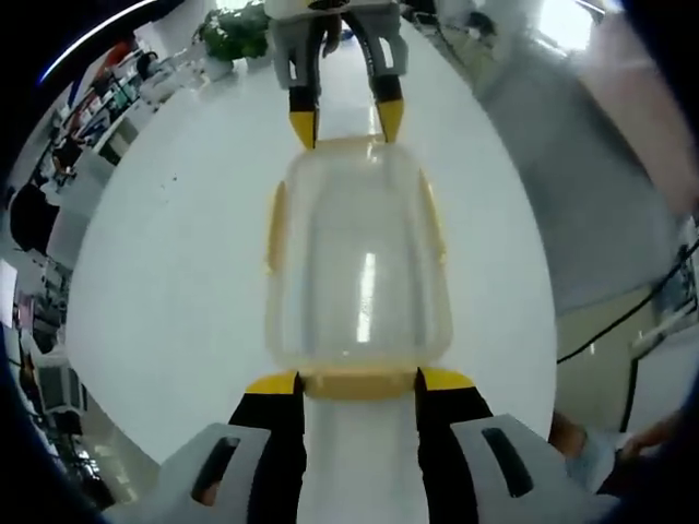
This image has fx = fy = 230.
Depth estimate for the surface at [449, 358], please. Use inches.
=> 7.5
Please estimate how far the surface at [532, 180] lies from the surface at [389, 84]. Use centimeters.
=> 24.8
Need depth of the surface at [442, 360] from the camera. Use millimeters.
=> 189
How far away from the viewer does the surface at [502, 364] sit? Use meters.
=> 0.181
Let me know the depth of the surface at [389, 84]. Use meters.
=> 0.145
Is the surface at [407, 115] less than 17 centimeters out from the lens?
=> no
